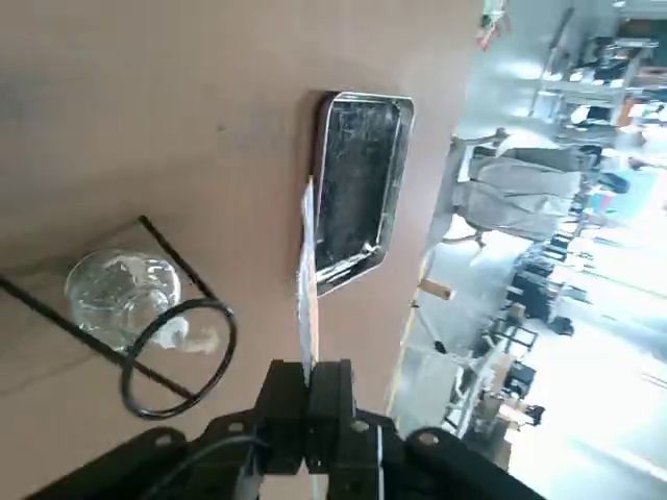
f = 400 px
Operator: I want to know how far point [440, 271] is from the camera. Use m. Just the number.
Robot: 3.62
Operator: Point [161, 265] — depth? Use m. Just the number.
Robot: 0.30
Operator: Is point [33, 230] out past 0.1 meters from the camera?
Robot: yes
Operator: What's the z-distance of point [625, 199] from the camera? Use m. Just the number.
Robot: 5.61
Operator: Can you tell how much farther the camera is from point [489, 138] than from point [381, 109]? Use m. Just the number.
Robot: 1.13
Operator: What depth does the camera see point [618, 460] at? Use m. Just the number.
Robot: 4.78
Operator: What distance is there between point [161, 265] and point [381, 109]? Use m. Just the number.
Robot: 0.38
